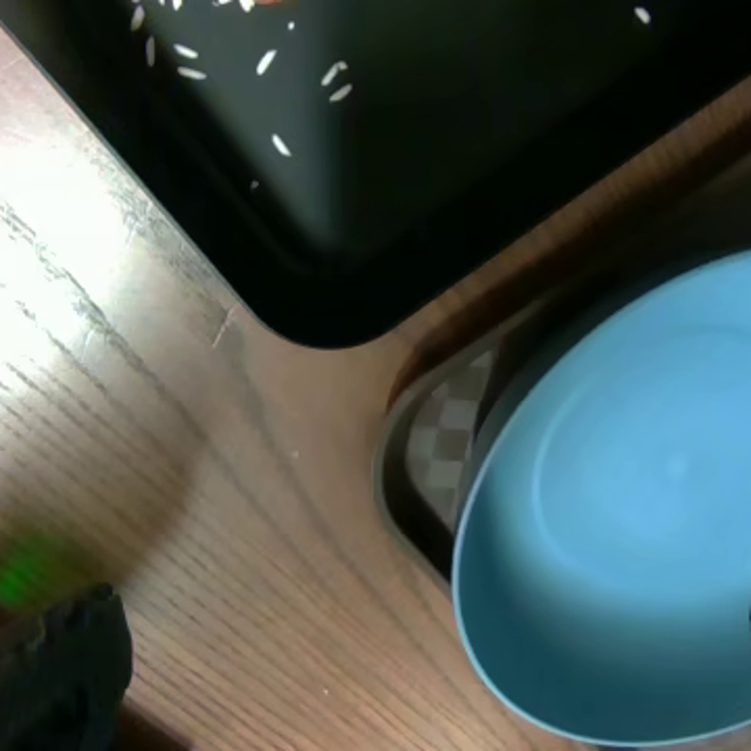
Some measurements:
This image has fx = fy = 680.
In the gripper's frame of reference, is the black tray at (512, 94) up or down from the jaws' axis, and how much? 2.3 in up
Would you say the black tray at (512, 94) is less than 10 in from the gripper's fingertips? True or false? true
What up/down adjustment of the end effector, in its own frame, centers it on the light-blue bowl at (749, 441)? 2.7 in down
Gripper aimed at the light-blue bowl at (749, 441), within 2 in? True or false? false
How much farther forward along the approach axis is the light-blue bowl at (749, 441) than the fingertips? ~6.4 in
